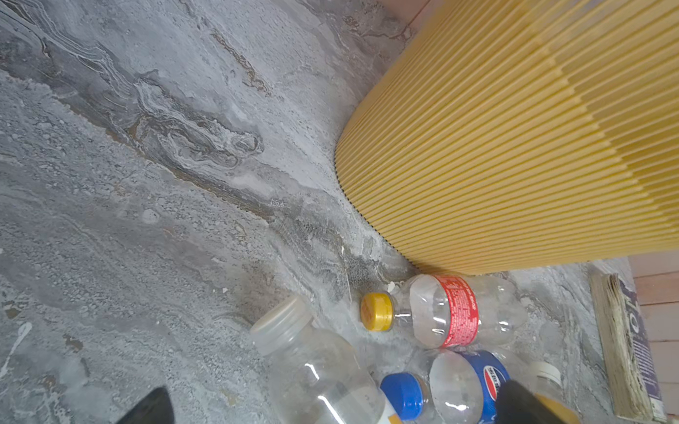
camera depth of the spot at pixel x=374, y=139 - 27.7 centimeters
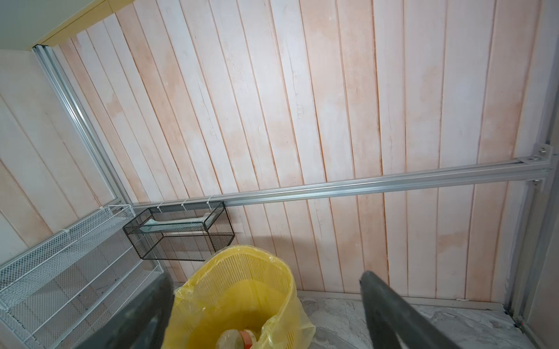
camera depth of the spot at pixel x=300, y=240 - 65.7 centimeters
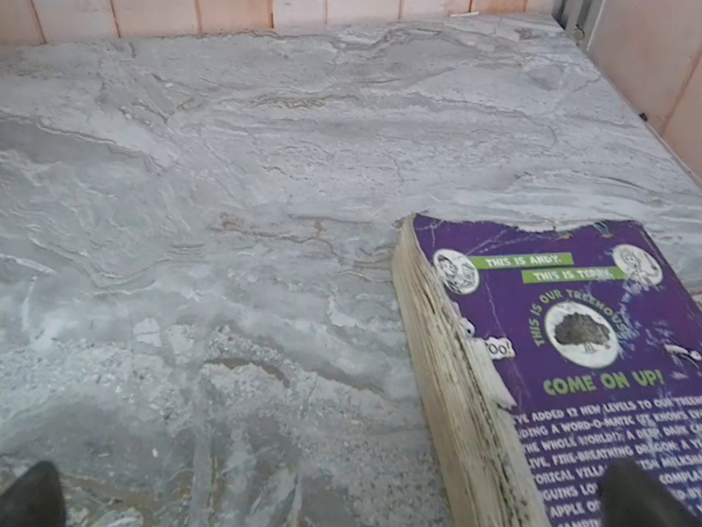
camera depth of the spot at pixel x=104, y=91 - 37.7 centimeters
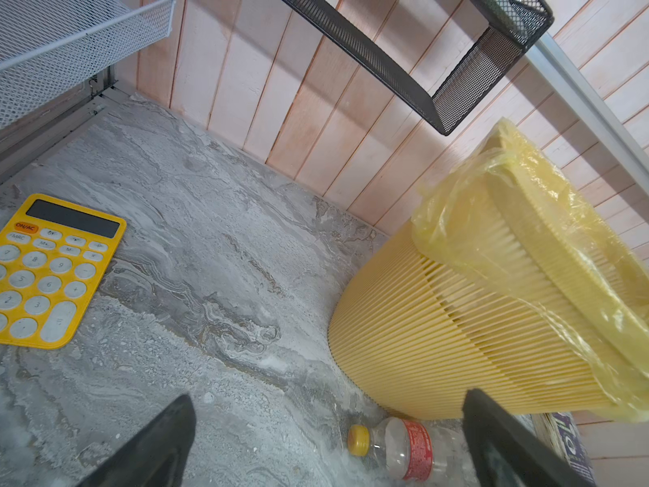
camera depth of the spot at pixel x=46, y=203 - 29.2 centimeters
